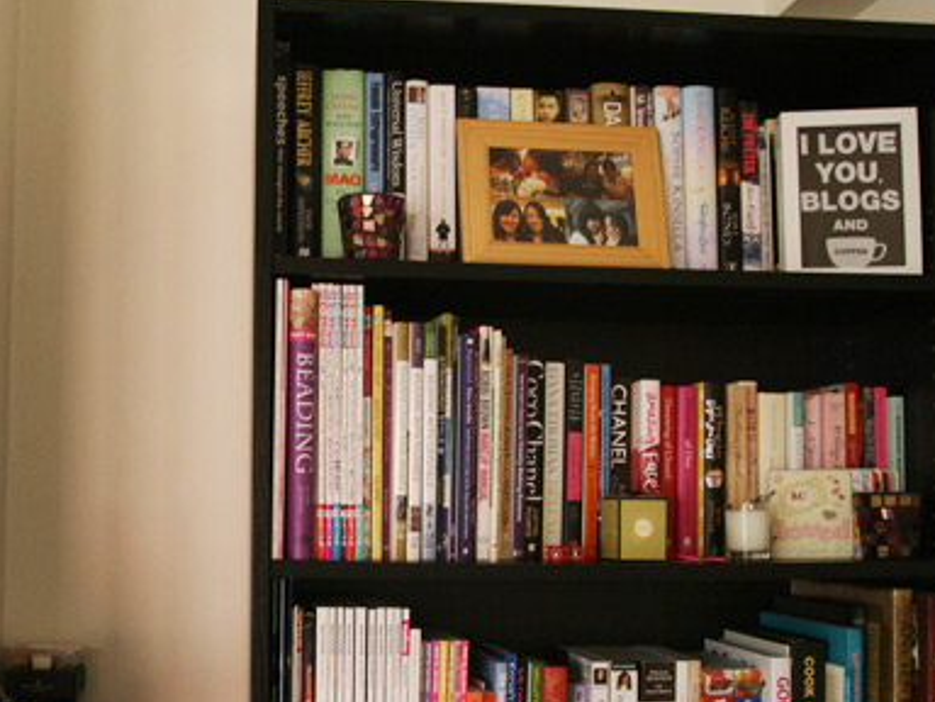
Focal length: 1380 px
What's the distance from my viewpoint to the framed photograph near (x=561, y=196)? [centimeters] Number only.
Answer: 157
please estimate depth for point (x=178, y=196)
[centimeters] Number only.
Answer: 177
I'd like the distance from the camera to point (x=456, y=210). [centimeters] Number only.
Answer: 158
what's the real distance point (x=517, y=254) to the framed photograph near (x=561, y=196)
[centimeters] Number only.
Answer: 9
